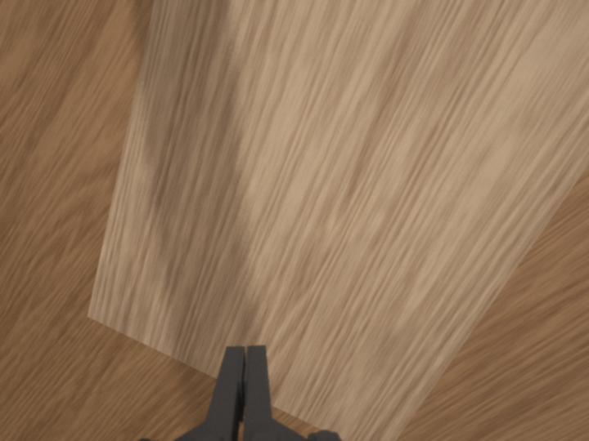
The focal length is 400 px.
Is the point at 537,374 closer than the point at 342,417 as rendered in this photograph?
Yes

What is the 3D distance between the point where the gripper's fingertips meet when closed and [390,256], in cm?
13.4

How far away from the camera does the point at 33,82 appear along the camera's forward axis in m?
0.261

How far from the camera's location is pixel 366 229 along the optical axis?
24.5cm

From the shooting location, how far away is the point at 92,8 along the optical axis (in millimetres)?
237

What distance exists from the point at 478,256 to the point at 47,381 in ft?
1.197

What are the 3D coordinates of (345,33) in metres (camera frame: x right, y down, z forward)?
(0.027, -0.099, 0.213)

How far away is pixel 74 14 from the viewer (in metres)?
0.240

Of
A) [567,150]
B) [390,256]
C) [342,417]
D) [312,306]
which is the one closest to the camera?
[567,150]

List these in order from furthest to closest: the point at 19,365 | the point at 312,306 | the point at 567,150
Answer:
the point at 19,365, the point at 312,306, the point at 567,150

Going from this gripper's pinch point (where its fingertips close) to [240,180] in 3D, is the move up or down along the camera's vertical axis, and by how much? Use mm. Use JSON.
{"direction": "up", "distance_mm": 76}

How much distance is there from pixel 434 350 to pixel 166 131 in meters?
0.222

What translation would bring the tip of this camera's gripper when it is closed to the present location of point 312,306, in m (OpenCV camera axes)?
(0.029, 0.007, 0.130)

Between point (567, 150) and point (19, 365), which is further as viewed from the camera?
point (19, 365)

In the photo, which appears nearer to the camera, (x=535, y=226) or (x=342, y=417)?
(x=535, y=226)

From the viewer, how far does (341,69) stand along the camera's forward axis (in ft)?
0.717

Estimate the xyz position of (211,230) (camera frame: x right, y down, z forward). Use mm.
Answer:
(-55, 7, 268)

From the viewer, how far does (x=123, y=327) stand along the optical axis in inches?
12.28

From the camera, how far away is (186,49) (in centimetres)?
23.3

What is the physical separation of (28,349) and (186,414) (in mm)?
149

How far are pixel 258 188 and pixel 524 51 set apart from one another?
159mm

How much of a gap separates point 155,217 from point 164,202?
14 mm

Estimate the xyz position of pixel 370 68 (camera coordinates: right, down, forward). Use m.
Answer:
(0.041, -0.082, 0.215)

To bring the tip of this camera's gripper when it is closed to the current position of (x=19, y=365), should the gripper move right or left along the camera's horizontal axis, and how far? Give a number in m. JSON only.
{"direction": "left", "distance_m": 0.225}

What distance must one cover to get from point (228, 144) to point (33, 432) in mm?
348

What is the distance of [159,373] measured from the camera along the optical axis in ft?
1.051

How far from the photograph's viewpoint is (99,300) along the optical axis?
30.9cm
